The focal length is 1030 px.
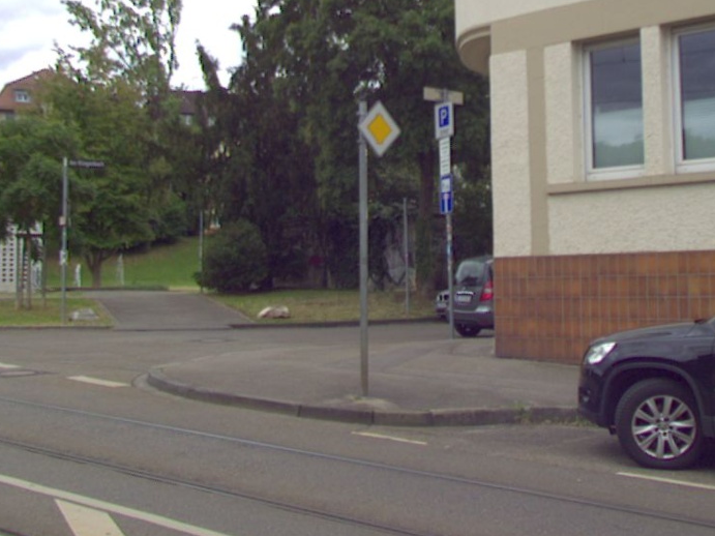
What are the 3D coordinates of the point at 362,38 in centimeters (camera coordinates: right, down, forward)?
(11, -529, 2426)

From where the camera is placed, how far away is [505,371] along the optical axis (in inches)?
486

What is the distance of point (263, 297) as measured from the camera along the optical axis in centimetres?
3237

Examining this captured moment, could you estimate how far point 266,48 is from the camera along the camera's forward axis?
35052 mm

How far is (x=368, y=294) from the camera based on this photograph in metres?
33.0

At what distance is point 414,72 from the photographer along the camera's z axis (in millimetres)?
24724

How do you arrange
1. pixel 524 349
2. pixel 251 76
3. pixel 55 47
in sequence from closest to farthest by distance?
1. pixel 524 349
2. pixel 251 76
3. pixel 55 47

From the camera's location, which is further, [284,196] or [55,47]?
[55,47]

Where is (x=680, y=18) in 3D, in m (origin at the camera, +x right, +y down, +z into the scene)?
(3.72, -2.80, 11.73)

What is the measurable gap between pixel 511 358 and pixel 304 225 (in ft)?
78.1

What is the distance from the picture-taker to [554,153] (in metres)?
12.8

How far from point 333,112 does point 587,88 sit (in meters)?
15.9

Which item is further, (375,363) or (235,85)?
(235,85)

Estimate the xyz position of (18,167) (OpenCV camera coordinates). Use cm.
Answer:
(-840, -244, 2546)

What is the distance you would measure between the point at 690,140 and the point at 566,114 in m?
1.53

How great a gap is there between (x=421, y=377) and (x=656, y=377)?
4.48 metres

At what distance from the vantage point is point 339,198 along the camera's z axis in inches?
1123

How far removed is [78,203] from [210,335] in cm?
641

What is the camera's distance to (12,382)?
12737 mm

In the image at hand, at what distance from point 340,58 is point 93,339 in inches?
367

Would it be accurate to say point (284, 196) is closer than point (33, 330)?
No

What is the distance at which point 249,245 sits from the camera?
31793mm

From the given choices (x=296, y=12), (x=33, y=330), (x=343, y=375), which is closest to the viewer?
(x=343, y=375)
